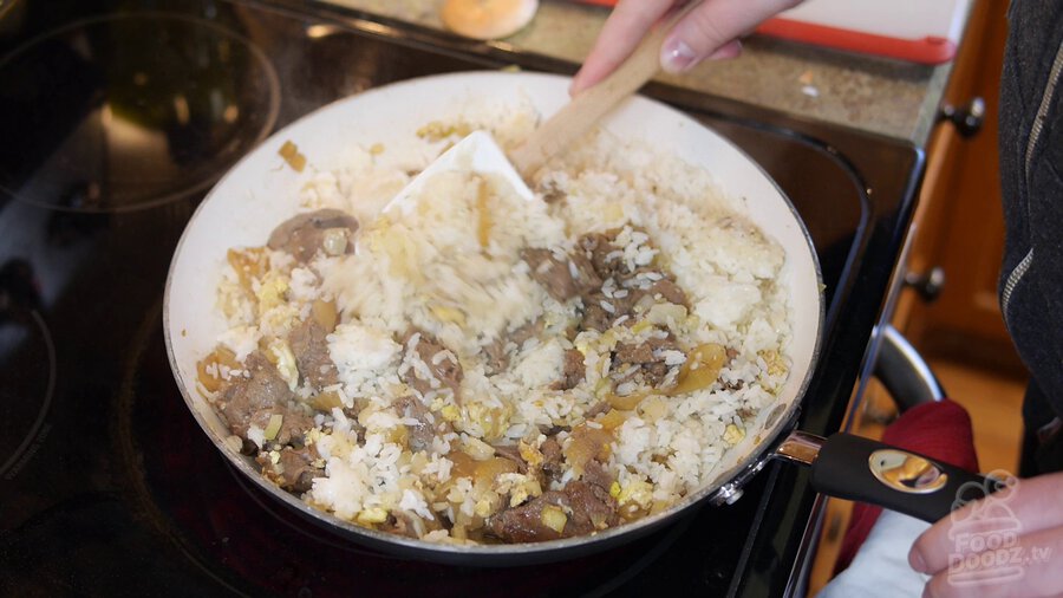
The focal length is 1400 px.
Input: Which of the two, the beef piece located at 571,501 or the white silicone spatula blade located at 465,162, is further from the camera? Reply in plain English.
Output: Seen from the camera, of the beef piece located at 571,501 and the white silicone spatula blade located at 465,162 the further one is the white silicone spatula blade.
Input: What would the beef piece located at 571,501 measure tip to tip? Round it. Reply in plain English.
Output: Measured end to end, the beef piece located at 571,501 is approximately 6cm.
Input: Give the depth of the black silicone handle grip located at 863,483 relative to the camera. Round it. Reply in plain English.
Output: The camera sees the black silicone handle grip located at 863,483 at a depth of 56cm.
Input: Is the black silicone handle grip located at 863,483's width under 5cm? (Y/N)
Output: Y
